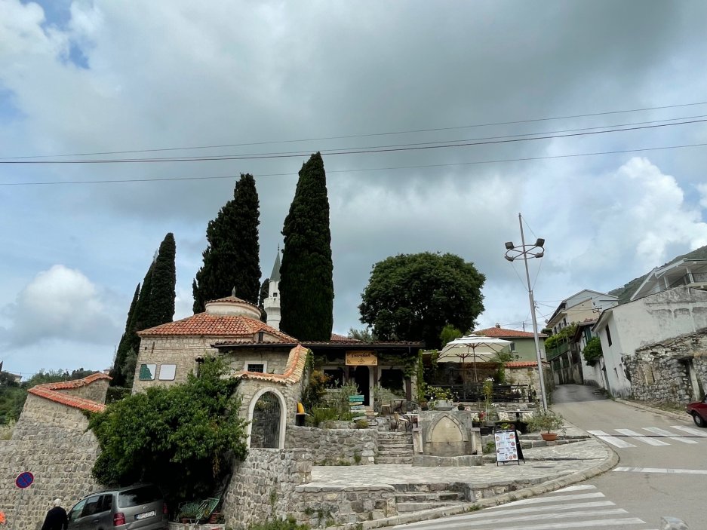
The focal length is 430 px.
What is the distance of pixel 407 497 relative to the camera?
9.25 metres

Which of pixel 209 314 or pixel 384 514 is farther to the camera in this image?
pixel 209 314

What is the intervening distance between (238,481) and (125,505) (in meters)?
2.67

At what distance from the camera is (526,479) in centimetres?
923

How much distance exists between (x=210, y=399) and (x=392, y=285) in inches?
933

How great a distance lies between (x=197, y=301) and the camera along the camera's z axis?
31.8 meters

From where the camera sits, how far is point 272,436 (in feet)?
46.9

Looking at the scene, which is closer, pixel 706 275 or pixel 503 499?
pixel 503 499

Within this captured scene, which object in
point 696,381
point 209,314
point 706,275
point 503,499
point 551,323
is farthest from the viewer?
point 551,323

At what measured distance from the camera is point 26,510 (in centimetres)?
1473

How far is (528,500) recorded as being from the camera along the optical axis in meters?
8.17

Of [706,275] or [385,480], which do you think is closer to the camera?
[385,480]

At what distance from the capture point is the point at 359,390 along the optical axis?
22109 millimetres

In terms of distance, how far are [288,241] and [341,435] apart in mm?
18981

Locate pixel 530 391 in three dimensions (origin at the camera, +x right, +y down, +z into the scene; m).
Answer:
(8.56, 6.12, 20.70)

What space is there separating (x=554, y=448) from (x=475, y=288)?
72.4 feet

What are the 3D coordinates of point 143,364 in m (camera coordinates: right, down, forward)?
(-10.23, 4.86, 20.92)

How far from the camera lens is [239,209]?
34344 mm

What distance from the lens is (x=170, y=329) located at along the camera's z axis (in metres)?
21.6

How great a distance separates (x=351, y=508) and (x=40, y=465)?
12335 millimetres

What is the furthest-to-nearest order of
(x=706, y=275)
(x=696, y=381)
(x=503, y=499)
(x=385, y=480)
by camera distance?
1. (x=706, y=275)
2. (x=696, y=381)
3. (x=385, y=480)
4. (x=503, y=499)

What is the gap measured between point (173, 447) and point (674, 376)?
69.5 feet

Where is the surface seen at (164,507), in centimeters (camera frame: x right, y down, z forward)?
(-500, 639, 1132)
